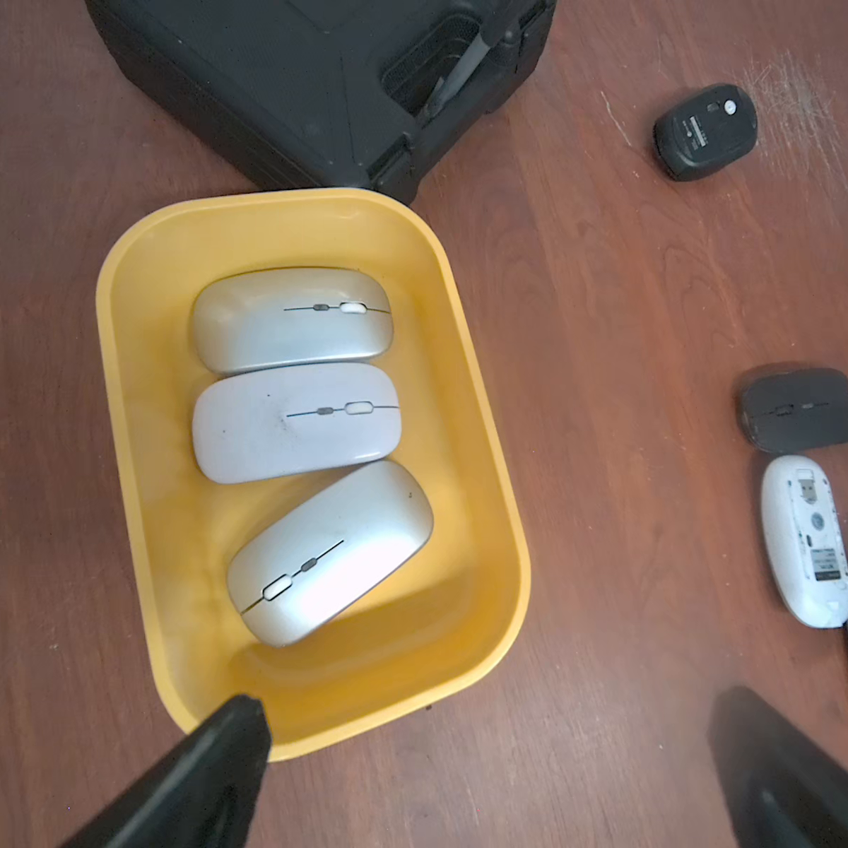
Query: Does the black mouse seen at <799, 408> lie within pixel columns 0 to width / 2?
Result: no
Query: After img = np.flipud(img), which side of the white mouse seen at <295, 419> is the black mouse seen at <799, 408> on, left or right?
Result: right
Query: Would the silver mouse seen at <328, 552> need a longer hook than the black mouse seen at <799, 408> to pull it in to the camera?
Result: no
